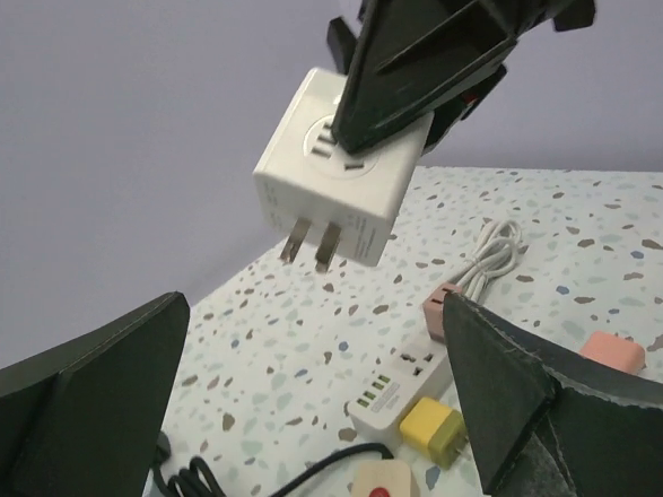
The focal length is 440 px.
Operator: Relative to where the plug seen at (337, 200) is, is the yellow cube socket seen at (435, 429) farther from the lens or closer to it?
Robot: Farther
Operator: Are the gripper's fingertips right or left of the yellow cube socket seen at (435, 429) from this viewpoint?
Robot: Left
Operator: In this photo, which way must the yellow cube socket seen at (435, 429) travel vertically to reach the plug seen at (337, 200): up or down?
Robot: Up
